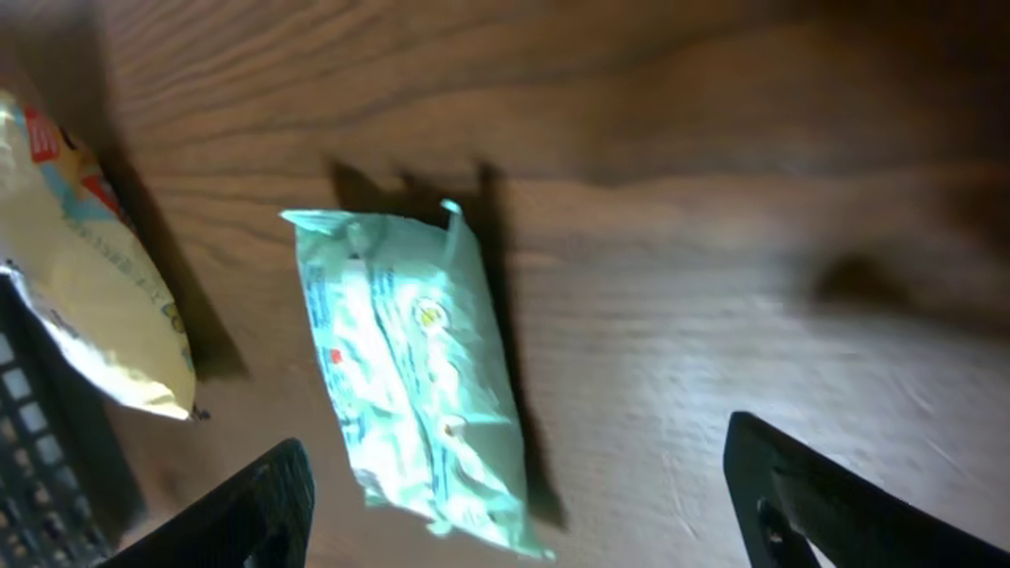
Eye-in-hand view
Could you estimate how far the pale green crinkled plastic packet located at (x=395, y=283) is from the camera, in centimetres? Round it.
About 14 centimetres.
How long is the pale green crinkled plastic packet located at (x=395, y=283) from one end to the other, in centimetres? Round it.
That's around 11 centimetres.
